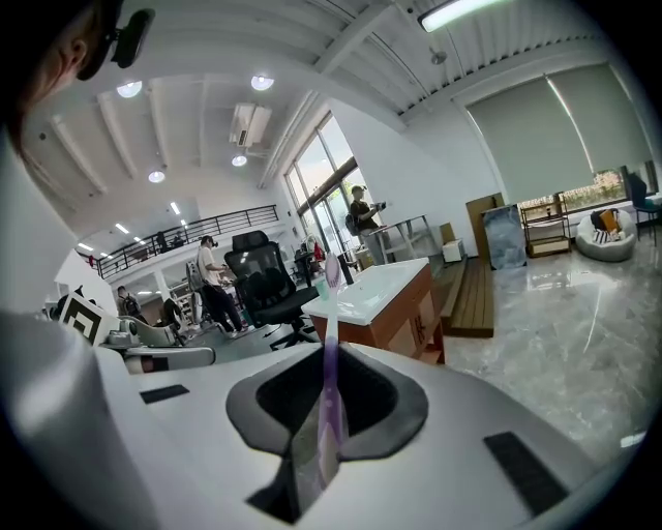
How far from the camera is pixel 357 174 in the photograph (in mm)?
3612

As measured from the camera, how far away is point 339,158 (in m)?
3.75

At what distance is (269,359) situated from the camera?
0.07m

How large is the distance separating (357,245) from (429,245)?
2021 mm

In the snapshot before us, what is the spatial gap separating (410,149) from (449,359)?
3.21 meters

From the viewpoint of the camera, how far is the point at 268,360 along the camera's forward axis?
0.07 m

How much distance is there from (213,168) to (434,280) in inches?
300.14

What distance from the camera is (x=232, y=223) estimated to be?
5.11 m

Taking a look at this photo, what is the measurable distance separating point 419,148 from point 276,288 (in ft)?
10.46

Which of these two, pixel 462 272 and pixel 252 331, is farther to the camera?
pixel 252 331

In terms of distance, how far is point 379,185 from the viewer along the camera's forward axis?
9.825ft

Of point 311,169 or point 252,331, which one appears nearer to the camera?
point 252,331

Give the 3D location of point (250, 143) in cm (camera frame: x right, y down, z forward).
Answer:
(-269.5, -405.8, 403.8)

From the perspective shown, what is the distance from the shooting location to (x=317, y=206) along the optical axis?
504.9 centimetres

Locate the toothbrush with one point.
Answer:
[332, 311]

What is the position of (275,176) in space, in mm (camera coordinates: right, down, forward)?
(-2309, -3647, 5658)

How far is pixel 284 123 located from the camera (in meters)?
3.72

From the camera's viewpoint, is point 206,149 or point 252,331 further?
point 206,149

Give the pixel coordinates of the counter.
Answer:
(384, 287)
